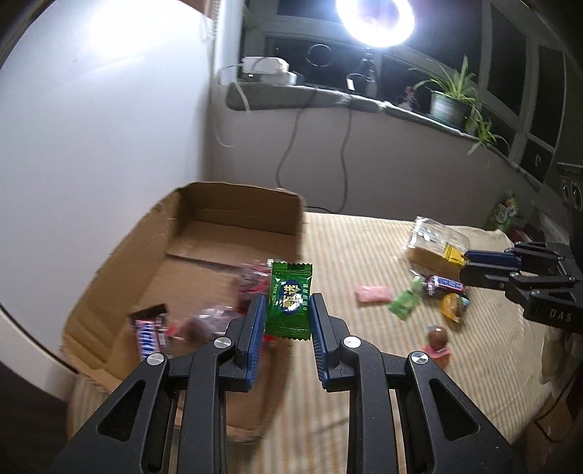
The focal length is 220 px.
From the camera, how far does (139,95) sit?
215 millimetres

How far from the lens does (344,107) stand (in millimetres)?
499

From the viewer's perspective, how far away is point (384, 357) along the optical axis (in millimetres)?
71

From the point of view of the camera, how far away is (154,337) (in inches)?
5.82

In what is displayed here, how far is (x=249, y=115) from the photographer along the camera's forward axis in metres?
0.514

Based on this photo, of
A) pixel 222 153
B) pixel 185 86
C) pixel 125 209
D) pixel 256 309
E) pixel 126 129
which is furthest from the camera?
pixel 222 153

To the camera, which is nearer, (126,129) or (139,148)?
(126,129)

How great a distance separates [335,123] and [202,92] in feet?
1.155

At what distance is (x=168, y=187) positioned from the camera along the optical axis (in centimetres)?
37.6

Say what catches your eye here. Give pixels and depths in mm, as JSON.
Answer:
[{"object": "striped beige cloth", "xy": [364, 255], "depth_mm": 290}, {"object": "pink packet", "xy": [372, 294], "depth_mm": 236}, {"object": "orange packet", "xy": [454, 306], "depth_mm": 212}, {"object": "green candy packet", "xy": [290, 301], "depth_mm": 119}]

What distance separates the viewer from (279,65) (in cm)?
43.7

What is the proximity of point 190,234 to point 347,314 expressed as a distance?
0.216 metres

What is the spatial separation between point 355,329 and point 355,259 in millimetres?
104

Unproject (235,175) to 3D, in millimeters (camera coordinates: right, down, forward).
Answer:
(-150, -191, 616)

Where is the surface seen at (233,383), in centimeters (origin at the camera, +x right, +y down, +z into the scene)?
(-1.9, 4.9, 6.6)

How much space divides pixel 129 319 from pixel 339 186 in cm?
62.8

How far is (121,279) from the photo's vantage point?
0.171m

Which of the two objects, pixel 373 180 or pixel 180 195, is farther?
pixel 373 180
